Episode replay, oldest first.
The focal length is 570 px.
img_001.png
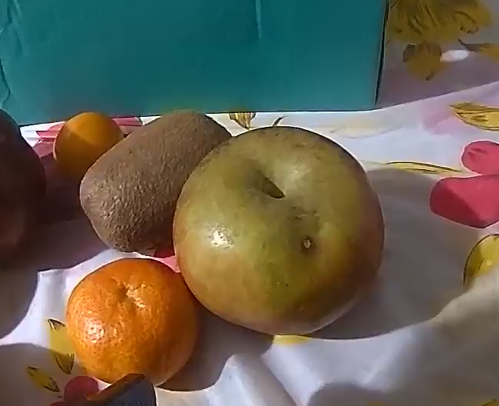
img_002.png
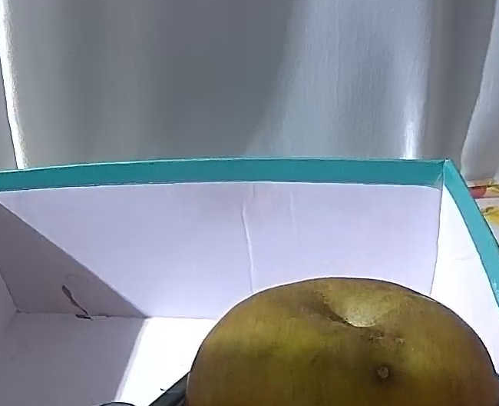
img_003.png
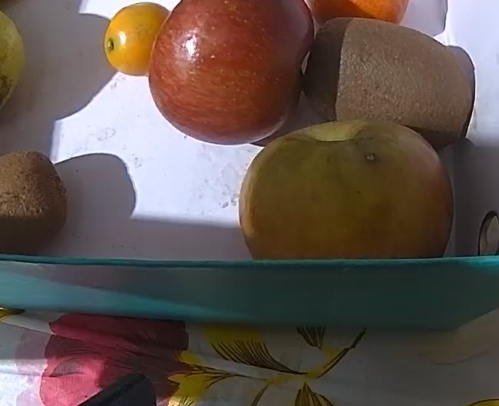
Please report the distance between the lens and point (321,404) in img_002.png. 9.0 cm
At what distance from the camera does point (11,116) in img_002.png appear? 38.3 cm
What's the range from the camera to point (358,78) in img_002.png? 39.5 cm
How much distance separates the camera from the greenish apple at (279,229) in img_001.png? 16.6 cm
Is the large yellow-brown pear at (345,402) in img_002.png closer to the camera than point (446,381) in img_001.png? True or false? True
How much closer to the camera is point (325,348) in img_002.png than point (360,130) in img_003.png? 8.3 cm
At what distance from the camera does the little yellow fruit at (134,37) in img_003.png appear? 22.8 cm
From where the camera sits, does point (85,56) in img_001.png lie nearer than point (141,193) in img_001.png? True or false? False
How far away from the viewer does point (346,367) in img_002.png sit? 9.2 cm
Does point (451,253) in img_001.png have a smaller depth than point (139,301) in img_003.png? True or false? False
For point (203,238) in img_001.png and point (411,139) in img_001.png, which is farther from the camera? Point (411,139) in img_001.png
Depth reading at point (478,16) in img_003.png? 20.8 cm
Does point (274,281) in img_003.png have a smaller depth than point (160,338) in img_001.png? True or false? True
